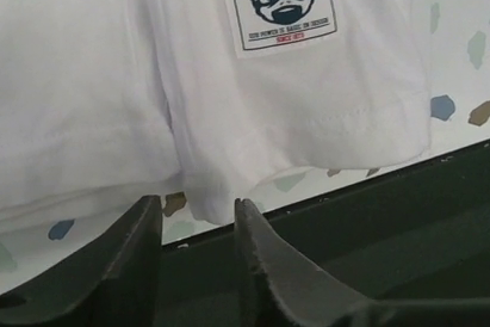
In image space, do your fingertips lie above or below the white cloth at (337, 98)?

below

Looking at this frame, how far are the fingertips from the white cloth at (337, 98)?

8.1 cm

